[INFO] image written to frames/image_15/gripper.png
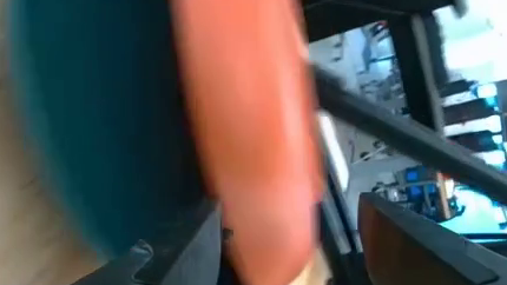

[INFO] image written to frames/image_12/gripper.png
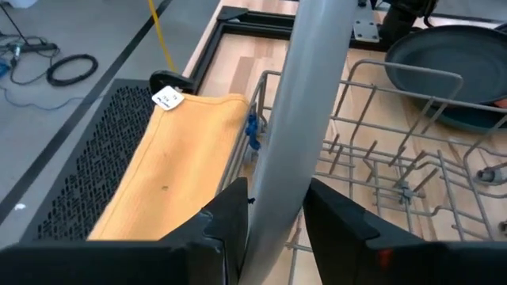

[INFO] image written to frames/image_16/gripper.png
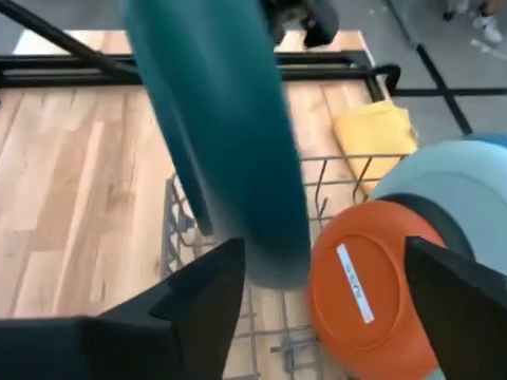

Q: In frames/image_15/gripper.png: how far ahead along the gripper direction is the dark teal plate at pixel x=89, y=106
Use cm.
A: Approx. 3.5 centimeters
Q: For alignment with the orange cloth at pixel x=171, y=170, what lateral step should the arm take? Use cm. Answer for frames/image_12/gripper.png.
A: Left by 12.1 centimeters
